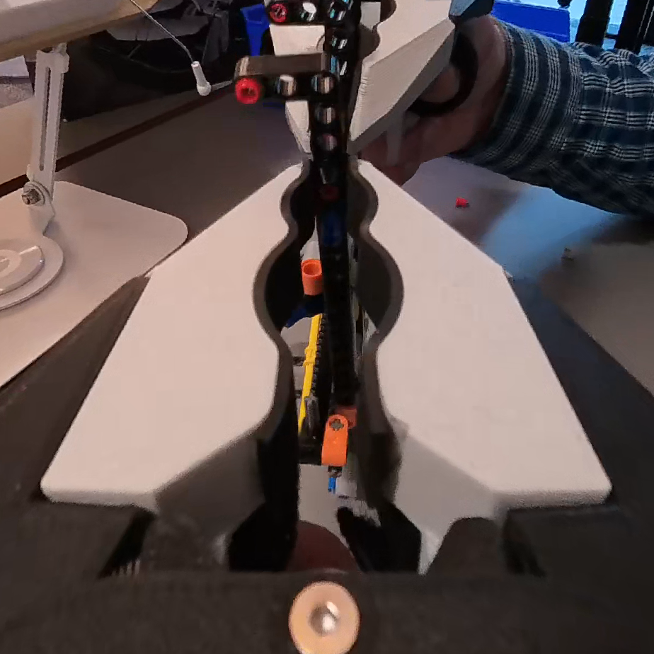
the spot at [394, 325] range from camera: 9 centimeters
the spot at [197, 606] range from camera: 6 centimeters
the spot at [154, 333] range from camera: 9 centimeters
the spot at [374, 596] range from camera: 6 centimeters
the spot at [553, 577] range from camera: 6 centimeters
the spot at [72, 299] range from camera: 36 centimeters
